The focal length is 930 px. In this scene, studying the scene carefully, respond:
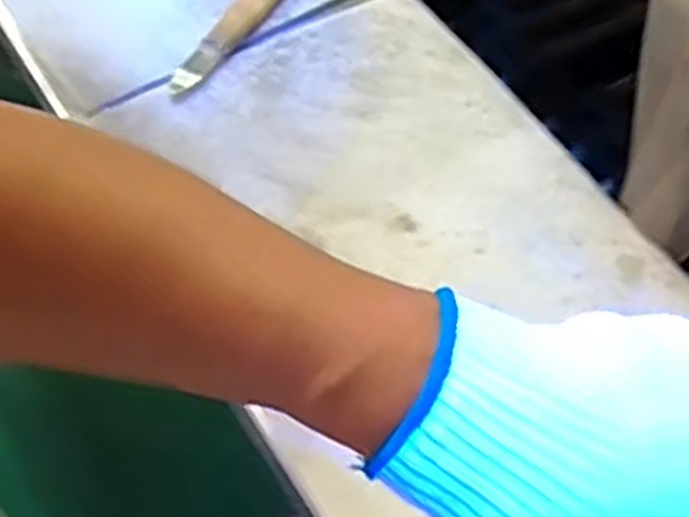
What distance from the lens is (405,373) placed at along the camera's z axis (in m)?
0.265

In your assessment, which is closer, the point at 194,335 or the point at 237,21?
the point at 194,335

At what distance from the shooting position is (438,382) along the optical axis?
261mm

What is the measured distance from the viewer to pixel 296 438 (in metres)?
0.587

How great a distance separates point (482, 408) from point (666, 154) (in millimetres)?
409

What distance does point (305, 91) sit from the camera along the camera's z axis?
74.6cm

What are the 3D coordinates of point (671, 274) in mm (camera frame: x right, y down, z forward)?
(231, 11, 647)

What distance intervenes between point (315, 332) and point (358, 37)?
0.555m

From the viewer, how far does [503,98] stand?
0.745 m

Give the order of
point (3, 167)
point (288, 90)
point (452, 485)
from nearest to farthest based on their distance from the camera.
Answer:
point (452, 485)
point (3, 167)
point (288, 90)

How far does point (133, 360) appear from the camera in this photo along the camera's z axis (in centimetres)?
30.0

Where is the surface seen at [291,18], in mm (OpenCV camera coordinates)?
(-46, -207, 794)

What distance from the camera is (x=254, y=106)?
744 millimetres

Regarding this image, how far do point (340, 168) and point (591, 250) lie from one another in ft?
0.638

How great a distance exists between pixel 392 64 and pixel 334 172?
129 millimetres

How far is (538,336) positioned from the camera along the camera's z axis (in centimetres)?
29.0

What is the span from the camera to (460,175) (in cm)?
69.9

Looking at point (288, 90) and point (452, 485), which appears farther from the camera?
point (288, 90)

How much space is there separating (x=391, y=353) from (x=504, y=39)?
2.169 ft

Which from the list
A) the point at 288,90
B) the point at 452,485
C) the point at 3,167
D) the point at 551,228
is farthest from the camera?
the point at 288,90

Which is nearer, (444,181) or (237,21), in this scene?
(444,181)

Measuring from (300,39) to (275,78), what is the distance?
48mm

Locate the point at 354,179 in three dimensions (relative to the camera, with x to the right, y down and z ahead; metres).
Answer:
(0.008, -0.059, 0.687)
